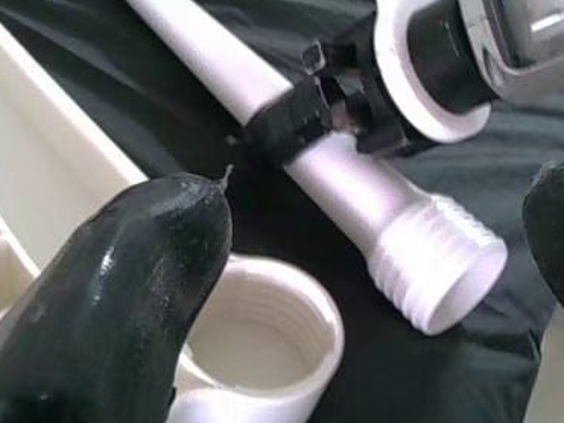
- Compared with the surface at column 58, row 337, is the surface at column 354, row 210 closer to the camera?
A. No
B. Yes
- A
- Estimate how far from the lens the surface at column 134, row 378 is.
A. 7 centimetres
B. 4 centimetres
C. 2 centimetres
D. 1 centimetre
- A
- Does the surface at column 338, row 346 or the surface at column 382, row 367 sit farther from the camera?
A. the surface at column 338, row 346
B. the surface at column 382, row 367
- B
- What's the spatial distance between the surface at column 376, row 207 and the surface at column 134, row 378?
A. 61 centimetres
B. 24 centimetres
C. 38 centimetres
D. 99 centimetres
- B
